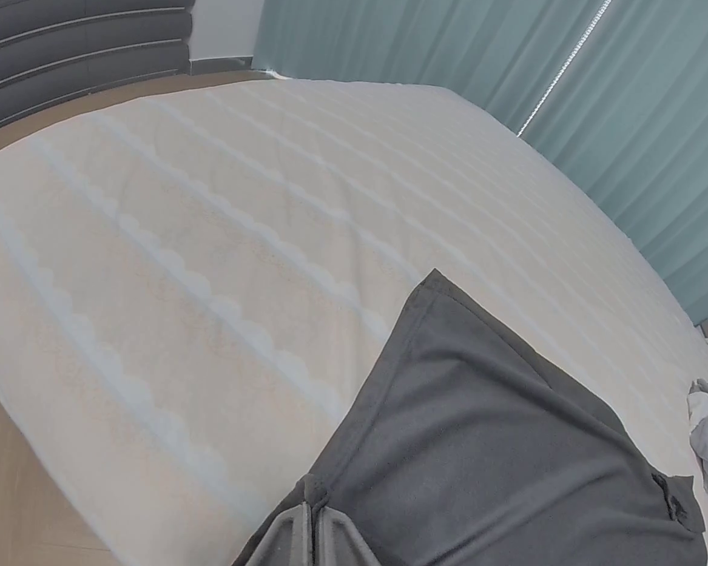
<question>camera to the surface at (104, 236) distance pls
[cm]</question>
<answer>20.1 cm</answer>
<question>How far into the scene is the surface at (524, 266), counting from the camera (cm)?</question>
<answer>40.7 cm</answer>
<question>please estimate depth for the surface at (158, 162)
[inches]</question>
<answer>11.0 in</answer>
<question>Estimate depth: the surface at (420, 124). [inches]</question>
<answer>25.4 in</answer>
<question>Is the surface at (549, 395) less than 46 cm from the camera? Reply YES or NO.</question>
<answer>YES</answer>
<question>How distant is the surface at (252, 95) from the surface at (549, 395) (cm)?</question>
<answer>55.2 cm</answer>
